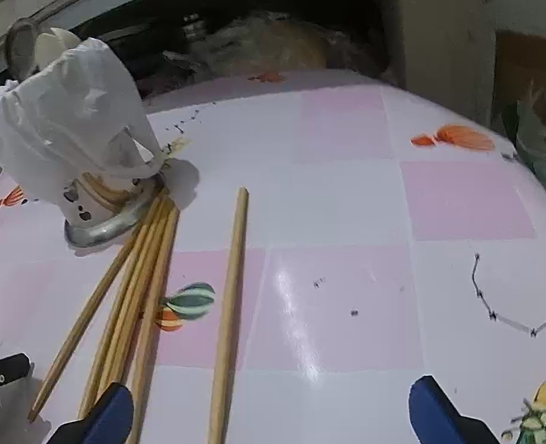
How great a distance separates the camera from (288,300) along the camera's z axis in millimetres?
224

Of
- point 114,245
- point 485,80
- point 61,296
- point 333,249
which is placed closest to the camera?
point 333,249

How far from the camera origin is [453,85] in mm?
447

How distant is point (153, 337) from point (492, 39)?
1.719 feet

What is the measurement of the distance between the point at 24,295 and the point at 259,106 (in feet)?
1.140

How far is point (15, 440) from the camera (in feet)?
0.574

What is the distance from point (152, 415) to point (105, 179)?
0.207 m

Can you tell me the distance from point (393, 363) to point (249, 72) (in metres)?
0.494

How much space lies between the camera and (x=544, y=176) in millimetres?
489

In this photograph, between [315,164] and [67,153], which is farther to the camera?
[315,164]

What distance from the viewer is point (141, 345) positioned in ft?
0.699

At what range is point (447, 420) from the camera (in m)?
0.077

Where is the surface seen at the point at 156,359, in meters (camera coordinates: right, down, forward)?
(-0.074, 0.084, 0.209)

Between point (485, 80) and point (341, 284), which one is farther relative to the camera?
point (485, 80)

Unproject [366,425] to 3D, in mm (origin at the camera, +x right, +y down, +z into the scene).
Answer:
(46, 95, 151)

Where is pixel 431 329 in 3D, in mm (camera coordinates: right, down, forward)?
(89, 57, 184)

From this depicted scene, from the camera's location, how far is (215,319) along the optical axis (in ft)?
0.737

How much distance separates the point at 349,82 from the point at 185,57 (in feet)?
1.243

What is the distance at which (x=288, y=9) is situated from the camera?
77.5 cm

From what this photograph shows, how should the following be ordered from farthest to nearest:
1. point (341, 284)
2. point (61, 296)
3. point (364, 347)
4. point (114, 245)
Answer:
1. point (114, 245)
2. point (61, 296)
3. point (341, 284)
4. point (364, 347)

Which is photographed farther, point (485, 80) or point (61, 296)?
point (485, 80)

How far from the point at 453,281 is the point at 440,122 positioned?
215 millimetres

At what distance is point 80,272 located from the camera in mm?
292
